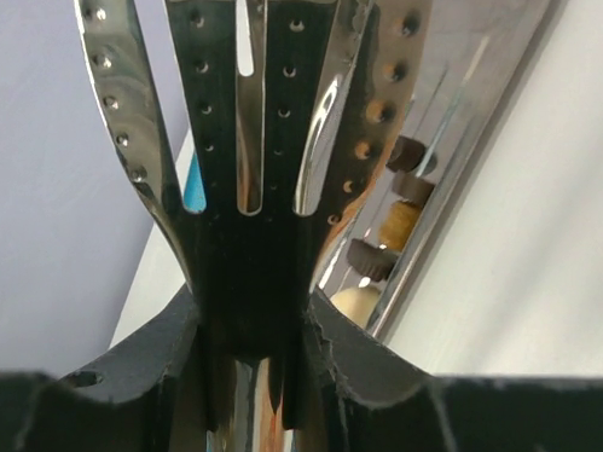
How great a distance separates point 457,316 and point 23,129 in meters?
0.762

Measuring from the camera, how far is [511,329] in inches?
10.08

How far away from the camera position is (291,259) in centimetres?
9.9

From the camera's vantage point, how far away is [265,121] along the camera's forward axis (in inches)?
3.46

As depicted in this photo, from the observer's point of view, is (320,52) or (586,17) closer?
(320,52)

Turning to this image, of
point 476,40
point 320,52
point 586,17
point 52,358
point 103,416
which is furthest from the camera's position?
point 52,358

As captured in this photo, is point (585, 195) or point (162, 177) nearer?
point (162, 177)

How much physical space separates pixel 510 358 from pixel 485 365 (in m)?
0.014

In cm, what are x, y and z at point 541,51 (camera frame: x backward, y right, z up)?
(-28.9, 12.8, 9.4)

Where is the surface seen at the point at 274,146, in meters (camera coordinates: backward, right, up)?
(-0.090, -0.005, 0.014)

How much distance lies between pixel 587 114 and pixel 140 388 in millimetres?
255

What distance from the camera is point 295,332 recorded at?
0.106 meters

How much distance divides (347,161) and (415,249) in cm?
22.7

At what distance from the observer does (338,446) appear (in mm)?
62

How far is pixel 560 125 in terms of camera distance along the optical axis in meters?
0.267

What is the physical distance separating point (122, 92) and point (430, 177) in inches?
10.46

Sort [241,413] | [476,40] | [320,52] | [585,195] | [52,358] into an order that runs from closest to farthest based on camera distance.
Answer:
[320,52] < [241,413] < [585,195] < [476,40] < [52,358]

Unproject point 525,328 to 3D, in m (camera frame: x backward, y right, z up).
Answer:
(-0.251, 0.103, -0.047)

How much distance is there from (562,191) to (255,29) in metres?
0.216

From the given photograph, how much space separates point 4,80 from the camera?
0.768 metres

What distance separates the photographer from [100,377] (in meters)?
0.072

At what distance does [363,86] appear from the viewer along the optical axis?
0.291 feet
